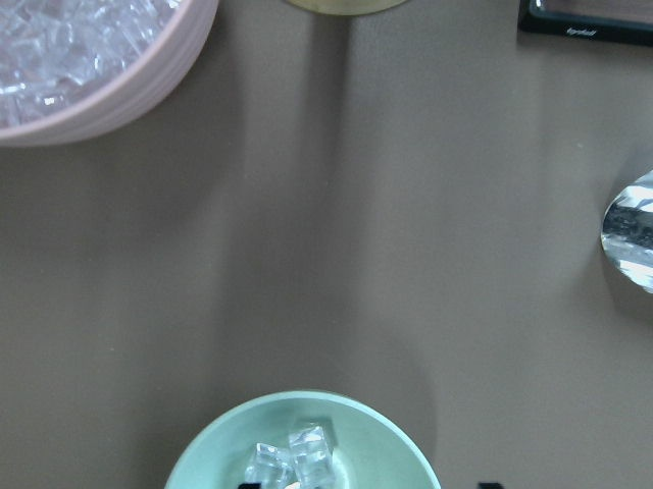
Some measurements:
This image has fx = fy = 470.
The surface at column 33, row 383 is less than 200 millimetres from camera, true? Return a boolean.
false
Depth of the surface at column 64, row 127 from the viewer? In mm, please. No need to be exact. Number only.
195
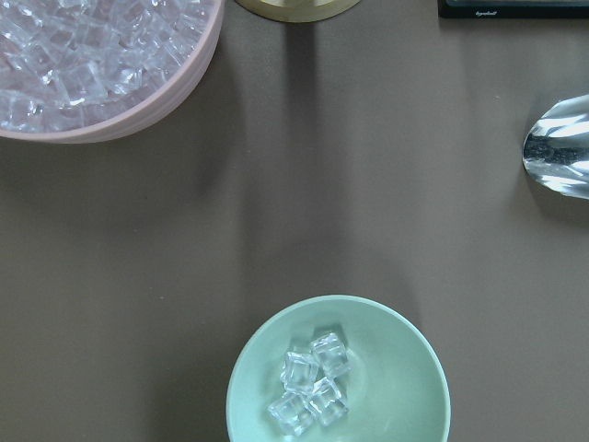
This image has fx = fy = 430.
The surface at column 530, row 336 is less than 200 millimetres from camera, true? Return a boolean.
false
Depth of the surface at column 293, row 404 from the viewer? In mm, please. No need to be exact. Number only.
310
